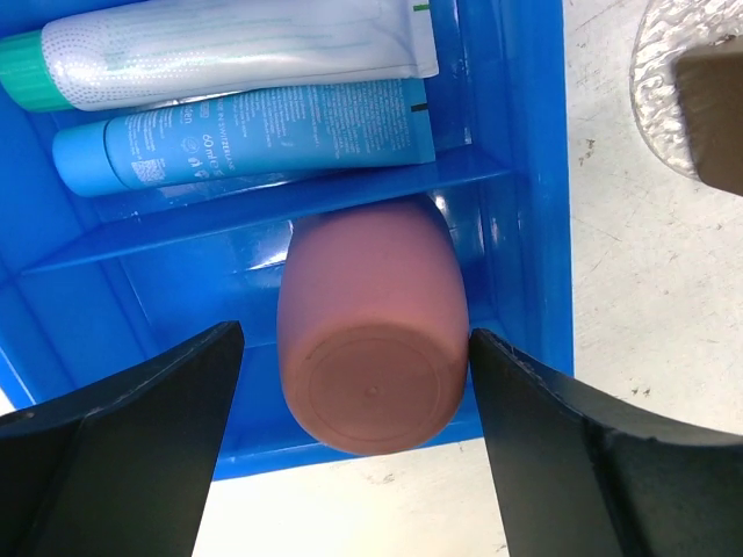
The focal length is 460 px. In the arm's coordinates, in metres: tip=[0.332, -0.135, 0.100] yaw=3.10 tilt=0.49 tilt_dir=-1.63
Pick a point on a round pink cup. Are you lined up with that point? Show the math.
Round pink cup: at (375, 325)
Where the gripper would land: (353, 336)
Offset right in the image ≈ 0.006 m
Offset up in the image ≈ 0.016 m
Image right, in the arm's axes = (cos(yaw), sin(yaw)) = (cos(3.10), sin(3.10)) = (-0.999, 0.042)
Image up, in the arm's axes = (-sin(yaw), cos(yaw)) = (-0.042, -0.999)
Move = offset right × image right + offset up × image up = 0.006 × (-0.999, 0.042) + 0.016 × (-0.042, -0.999) = (-0.007, -0.016) m
New position = tip + move = (0.332, -0.135) + (-0.007, -0.016) = (0.325, -0.151) m
Length of the move = √((-0.007)² + (-0.016)²) = 0.017 m
Lined up (within 0.02 m)? 0.017 < 0.02, so yes
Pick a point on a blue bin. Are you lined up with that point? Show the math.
Blue bin: at (112, 279)
Where the gripper would land: (353, 336)
Offset right in the image ≈ -0.119 m
Offset up in the image ≈ -0.009 m (as if seen from straight overhead; perspective puts the point's pixel above the landing spot)
Image right, in the arm's axes = (cos(yaw), sin(yaw)) = (cos(3.10), sin(3.10)) = (-0.999, 0.042)
Image up, in the arm's axes = (-sin(yaw), cos(yaw)) = (-0.042, -0.999)
Move = offset right × image right + offset up × image up = -0.119 × (-0.999, 0.042) + (-0.009) × (-0.042, -0.999) = (0.119, 0.004) m
New position = tip + move = (0.332, -0.135) + (0.119, 0.004) = (0.451, -0.131) m
Length of the move = √(0.119² + 0.004²) = 0.119 m
Lined up (within 0.02 m)? 0.119 ≥ 0.02, so no
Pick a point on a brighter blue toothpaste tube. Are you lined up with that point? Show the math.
Brighter blue toothpaste tube: at (373, 122)
Where the gripper would land: (353, 336)
Offset right in the image ≈ 0.005 m
Offset up in the image ≈ 0.062 m
Image right, in the arm's axes = (cos(yaw), sin(yaw)) = (cos(3.10), sin(3.10)) = (-0.999, 0.042)
Image up, in the arm's axes = (-sin(yaw), cos(yaw)) = (-0.042, -0.999)
Move = offset right × image right + offset up × image up = 0.005 × (-0.999, 0.042) + 0.062 × (-0.042, -0.999) = (-0.008, -0.062) m
New position = tip + move = (0.332, -0.135) + (-0.008, -0.062) = (0.324, -0.197) m
Length of the move = √((-0.008)² + (-0.062)²) = 0.063 m
Lined up (within 0.02 m)? 0.063 ≥ 0.02, so no
